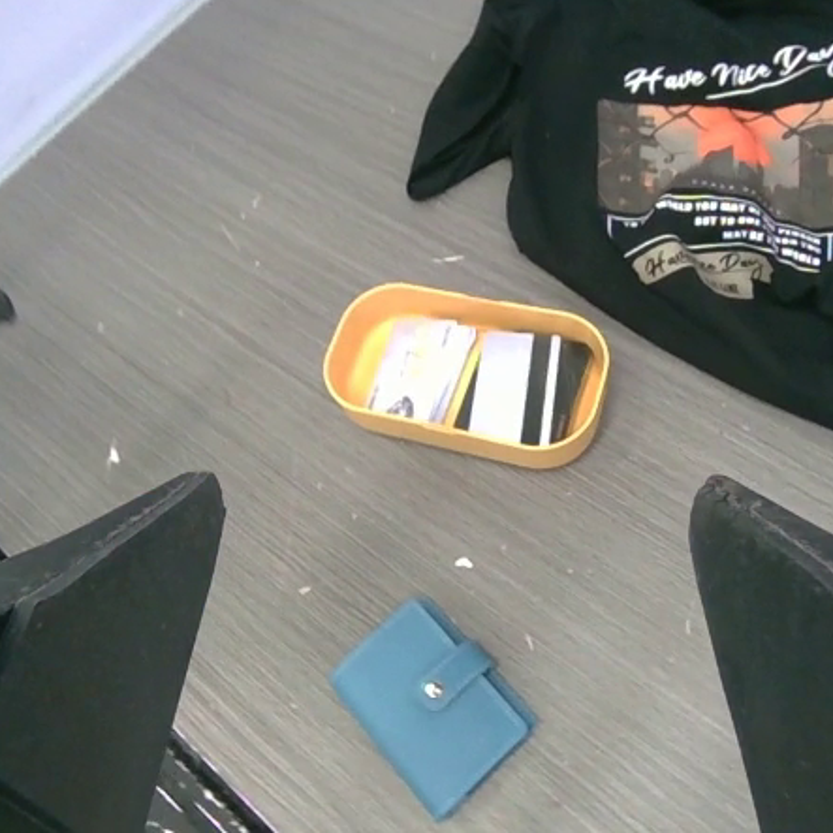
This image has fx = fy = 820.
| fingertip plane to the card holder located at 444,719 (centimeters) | 7.2 |
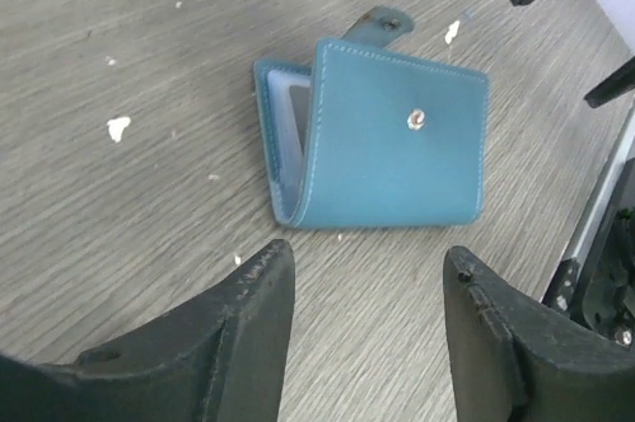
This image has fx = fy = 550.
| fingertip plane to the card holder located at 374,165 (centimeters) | 6.7 |
